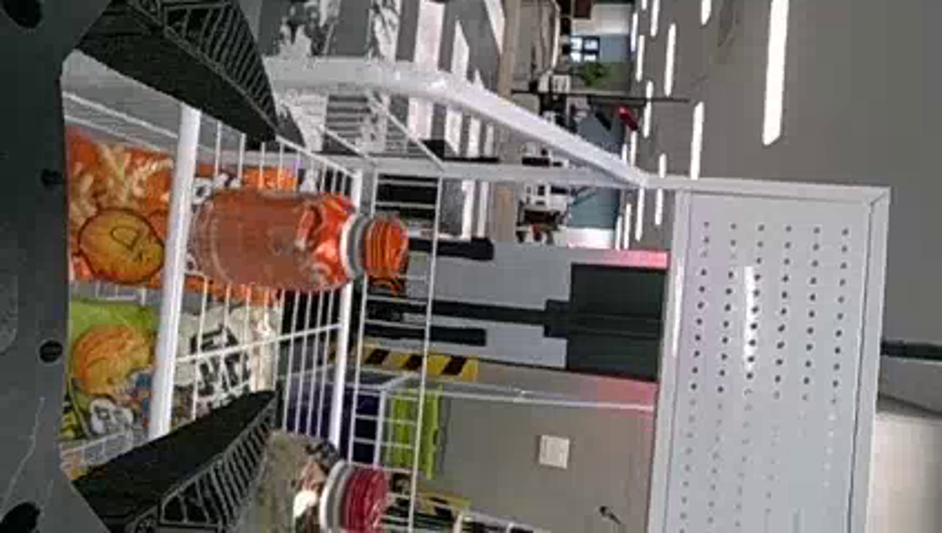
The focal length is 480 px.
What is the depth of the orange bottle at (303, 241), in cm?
30.1
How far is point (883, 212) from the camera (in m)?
0.459
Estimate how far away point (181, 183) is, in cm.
29.4
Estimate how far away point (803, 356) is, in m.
0.465
